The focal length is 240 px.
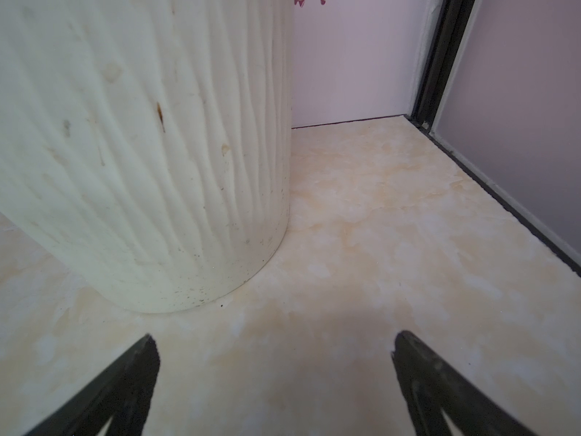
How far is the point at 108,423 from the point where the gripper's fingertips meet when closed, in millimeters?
55

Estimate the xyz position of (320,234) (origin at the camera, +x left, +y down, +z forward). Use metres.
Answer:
(-0.030, 0.016, 0.258)

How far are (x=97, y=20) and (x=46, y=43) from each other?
0.018m

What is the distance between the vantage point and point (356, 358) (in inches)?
7.00

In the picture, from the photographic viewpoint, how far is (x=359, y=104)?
47.5 cm

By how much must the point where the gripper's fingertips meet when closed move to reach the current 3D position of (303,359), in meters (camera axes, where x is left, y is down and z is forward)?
(-0.014, 0.046, 0.081)

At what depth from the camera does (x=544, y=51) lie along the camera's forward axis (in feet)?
0.919

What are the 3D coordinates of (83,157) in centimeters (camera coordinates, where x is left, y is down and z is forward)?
(9.1, -2.5, 10.1)

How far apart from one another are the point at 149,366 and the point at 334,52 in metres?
0.473

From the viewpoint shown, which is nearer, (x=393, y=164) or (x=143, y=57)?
(x=143, y=57)

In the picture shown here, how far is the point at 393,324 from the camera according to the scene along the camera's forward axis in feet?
0.633

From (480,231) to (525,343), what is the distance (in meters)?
0.102

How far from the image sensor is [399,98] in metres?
0.479

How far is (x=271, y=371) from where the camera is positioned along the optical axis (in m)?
0.173

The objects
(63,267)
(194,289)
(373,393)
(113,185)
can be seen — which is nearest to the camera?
(113,185)

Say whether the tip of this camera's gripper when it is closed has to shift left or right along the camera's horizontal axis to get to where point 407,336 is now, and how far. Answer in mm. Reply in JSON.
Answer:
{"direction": "right", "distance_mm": 48}

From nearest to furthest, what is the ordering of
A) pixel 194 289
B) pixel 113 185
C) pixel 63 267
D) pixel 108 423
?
pixel 108 423 < pixel 113 185 < pixel 194 289 < pixel 63 267

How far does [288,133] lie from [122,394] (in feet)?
0.572

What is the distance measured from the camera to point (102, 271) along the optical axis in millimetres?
160

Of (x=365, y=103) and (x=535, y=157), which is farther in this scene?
(x=365, y=103)

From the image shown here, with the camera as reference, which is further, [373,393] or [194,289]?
[194,289]

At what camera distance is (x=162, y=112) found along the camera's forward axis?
4.08 inches

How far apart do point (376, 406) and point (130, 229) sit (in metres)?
0.179

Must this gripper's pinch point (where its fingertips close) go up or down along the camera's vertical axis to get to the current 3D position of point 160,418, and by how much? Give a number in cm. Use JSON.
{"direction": "down", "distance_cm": 7.3}

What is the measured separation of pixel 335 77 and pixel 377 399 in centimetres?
44.3

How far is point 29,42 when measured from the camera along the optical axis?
0.239 feet

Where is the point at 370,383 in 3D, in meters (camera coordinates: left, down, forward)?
(-0.052, 0.101, 0.167)
